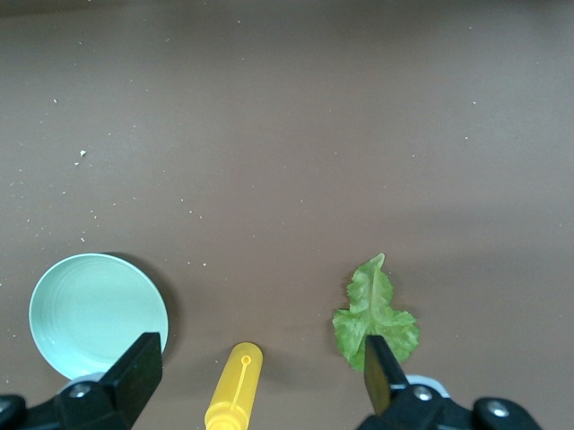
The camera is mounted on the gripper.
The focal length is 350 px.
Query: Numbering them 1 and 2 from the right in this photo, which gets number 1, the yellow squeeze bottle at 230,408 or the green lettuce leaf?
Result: The green lettuce leaf
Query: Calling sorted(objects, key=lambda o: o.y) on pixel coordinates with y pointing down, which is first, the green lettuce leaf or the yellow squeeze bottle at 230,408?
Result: The green lettuce leaf
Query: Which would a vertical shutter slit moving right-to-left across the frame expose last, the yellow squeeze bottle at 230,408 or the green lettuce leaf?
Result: The yellow squeeze bottle
